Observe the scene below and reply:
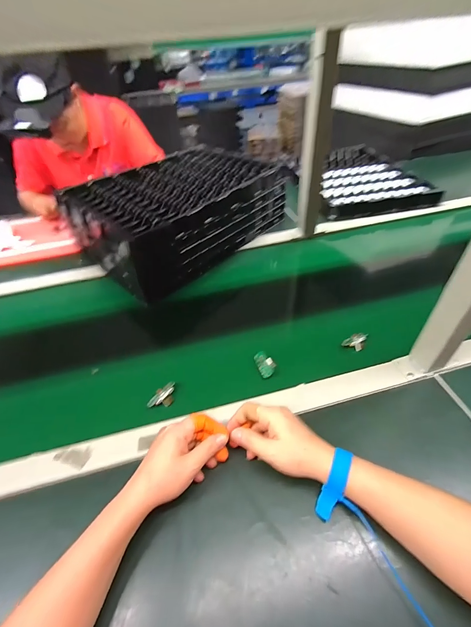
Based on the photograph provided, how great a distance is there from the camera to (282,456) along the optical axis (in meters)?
0.336

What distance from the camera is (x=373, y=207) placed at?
32.66 inches

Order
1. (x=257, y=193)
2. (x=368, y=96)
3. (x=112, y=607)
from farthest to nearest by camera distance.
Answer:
1. (x=368, y=96)
2. (x=257, y=193)
3. (x=112, y=607)

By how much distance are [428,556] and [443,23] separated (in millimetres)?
1323

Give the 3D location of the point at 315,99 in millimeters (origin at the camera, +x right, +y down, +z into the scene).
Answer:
(155, -417, 580)

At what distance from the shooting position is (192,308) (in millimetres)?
812

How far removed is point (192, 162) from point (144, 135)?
0.211 meters

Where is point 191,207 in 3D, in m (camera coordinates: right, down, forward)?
(-0.094, -0.228, 0.640)

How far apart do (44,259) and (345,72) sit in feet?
3.872

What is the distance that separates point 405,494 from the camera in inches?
11.97

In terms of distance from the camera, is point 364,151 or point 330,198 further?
point 364,151

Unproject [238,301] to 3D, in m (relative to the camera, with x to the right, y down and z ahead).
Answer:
(0.009, -0.036, 0.865)

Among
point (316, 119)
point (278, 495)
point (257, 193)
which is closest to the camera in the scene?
point (278, 495)

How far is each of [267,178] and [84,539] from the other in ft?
2.382

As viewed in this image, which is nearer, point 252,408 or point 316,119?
point 252,408

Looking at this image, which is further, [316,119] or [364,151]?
[364,151]

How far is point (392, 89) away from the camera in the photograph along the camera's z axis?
1036mm

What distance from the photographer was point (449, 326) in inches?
15.76

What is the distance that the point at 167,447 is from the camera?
338 mm

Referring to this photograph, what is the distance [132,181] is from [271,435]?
687mm

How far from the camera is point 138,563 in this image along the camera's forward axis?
30.9 cm

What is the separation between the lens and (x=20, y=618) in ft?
0.814

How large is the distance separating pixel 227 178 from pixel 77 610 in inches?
30.57
